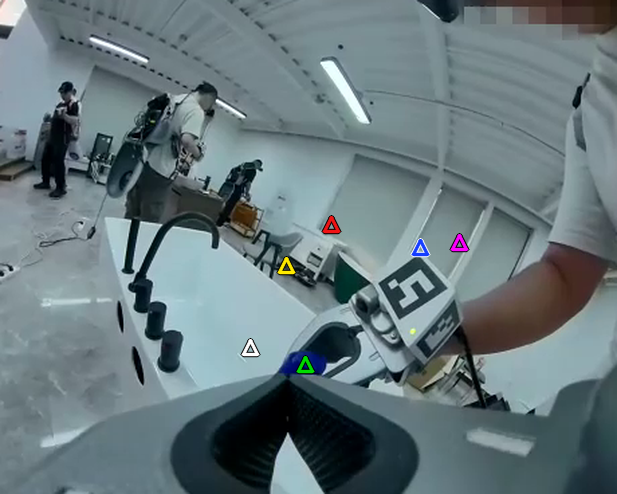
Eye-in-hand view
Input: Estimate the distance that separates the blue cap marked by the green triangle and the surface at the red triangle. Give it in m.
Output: 4.07
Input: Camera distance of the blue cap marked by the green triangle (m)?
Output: 0.19
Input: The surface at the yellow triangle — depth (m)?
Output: 3.41
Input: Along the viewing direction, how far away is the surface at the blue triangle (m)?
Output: 3.38
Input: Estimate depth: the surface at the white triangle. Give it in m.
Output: 1.02
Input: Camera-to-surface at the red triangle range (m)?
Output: 4.19
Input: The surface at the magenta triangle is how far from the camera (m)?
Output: 3.06
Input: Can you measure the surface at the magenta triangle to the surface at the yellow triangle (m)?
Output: 2.92
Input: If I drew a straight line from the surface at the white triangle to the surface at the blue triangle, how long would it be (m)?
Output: 3.32
